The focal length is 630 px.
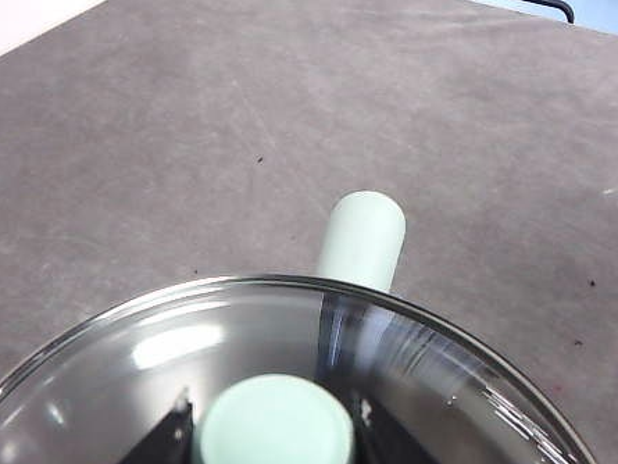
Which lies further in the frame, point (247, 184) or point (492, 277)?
point (247, 184)

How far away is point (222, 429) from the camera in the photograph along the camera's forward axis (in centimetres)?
10.8

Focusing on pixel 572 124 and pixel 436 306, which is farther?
pixel 572 124

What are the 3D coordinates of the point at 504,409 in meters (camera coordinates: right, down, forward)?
(0.051, 0.047, 0.167)

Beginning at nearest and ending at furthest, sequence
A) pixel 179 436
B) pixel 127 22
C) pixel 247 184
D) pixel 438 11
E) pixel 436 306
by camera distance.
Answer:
1. pixel 179 436
2. pixel 436 306
3. pixel 247 184
4. pixel 127 22
5. pixel 438 11

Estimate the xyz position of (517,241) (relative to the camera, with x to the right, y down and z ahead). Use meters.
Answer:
(0.138, 0.006, 0.429)

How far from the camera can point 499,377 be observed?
17.3cm

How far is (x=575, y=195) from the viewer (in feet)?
1.537

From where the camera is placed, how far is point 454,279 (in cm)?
40.0

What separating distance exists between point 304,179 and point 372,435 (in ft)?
1.227

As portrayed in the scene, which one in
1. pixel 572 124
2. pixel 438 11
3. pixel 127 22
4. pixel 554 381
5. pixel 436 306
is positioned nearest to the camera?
pixel 554 381

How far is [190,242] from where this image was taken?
0.410 meters

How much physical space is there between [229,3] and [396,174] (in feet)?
1.071

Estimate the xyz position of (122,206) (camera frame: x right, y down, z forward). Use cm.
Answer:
(-12.9, -1.8, 43.4)

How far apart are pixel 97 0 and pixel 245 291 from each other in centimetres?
57.8

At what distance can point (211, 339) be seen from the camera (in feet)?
0.617

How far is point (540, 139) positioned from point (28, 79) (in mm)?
434

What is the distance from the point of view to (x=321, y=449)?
0.108 m

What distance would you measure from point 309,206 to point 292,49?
0.231m

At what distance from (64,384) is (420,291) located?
0.262 m

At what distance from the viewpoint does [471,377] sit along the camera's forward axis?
174 mm

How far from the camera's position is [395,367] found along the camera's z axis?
182 millimetres

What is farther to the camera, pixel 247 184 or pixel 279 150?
pixel 279 150
